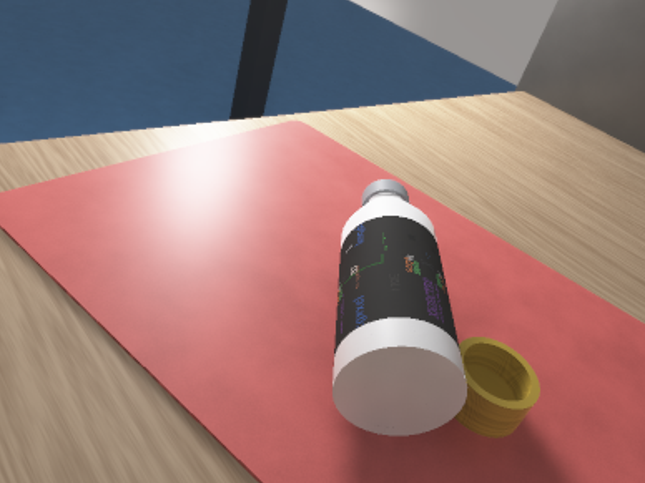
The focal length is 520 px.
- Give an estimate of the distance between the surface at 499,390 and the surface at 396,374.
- ~3.1 inches
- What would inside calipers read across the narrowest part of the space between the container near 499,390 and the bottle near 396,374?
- ~0.2 inches
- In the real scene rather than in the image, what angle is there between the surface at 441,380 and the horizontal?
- ~90 degrees
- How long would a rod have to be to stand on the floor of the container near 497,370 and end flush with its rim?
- ~0.6 inches
